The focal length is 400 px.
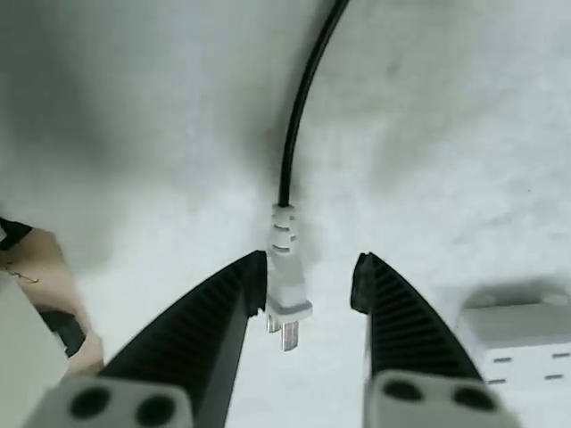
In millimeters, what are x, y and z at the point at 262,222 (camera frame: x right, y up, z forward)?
(-11, -3, 146)

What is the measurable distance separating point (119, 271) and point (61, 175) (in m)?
0.041

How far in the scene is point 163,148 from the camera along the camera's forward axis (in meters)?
0.133

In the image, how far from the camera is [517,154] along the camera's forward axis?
0.454 ft

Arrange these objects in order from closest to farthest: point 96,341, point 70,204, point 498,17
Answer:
point 498,17 < point 70,204 < point 96,341

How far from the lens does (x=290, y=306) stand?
0.453 ft

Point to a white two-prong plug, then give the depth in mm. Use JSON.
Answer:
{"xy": [287, 286], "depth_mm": 136}

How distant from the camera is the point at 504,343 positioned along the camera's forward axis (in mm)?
150

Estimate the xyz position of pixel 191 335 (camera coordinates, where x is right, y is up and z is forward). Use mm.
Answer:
(-24, -29, 95)

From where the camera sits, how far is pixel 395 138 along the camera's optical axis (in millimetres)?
134

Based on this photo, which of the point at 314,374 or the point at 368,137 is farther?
the point at 314,374

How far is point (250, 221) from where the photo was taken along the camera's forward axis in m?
0.146

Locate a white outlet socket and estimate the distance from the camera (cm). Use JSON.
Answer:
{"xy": [517, 343], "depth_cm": 15.0}

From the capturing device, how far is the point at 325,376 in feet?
0.596

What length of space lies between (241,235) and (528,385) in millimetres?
128

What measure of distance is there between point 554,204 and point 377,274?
0.257 feet

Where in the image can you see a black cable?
(300,103)

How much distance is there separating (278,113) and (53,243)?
94 millimetres

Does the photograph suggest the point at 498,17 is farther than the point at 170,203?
No

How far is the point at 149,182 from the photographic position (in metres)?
0.138
